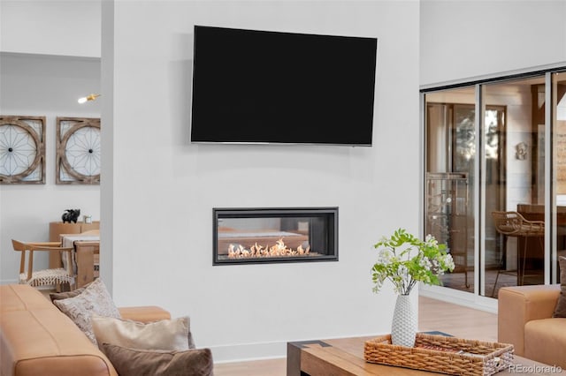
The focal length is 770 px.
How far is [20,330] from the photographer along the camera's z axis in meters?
2.52

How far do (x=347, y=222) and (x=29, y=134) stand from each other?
532 centimetres

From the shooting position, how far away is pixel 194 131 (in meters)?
5.13

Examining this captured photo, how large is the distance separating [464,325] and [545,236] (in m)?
1.08

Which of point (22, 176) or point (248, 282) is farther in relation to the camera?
point (22, 176)

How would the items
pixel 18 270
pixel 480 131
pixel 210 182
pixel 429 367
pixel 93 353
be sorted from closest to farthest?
pixel 93 353
pixel 429 367
pixel 210 182
pixel 480 131
pixel 18 270

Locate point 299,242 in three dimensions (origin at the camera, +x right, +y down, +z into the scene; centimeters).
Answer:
(12, 40, 564)

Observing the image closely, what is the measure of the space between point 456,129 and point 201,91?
373cm

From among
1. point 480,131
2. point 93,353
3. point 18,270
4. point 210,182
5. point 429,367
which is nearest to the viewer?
point 93,353

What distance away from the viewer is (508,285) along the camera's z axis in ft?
24.0

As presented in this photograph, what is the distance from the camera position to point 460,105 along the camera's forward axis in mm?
7938

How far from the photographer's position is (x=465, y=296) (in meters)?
7.85

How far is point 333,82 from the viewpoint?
5492 mm

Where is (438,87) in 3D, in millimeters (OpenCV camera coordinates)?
(1636, -1058, 8141)

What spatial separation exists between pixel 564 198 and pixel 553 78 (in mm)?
1066

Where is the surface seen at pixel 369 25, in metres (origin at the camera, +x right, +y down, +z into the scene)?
(0.63, -1.20, 5.68)

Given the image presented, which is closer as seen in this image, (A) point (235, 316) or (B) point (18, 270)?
(A) point (235, 316)

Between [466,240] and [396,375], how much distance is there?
4871 millimetres

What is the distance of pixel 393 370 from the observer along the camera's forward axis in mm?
3357

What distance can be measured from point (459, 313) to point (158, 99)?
147 inches

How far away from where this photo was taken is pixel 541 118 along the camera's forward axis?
22.8ft

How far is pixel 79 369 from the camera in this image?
216cm

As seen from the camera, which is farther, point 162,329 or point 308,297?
point 308,297
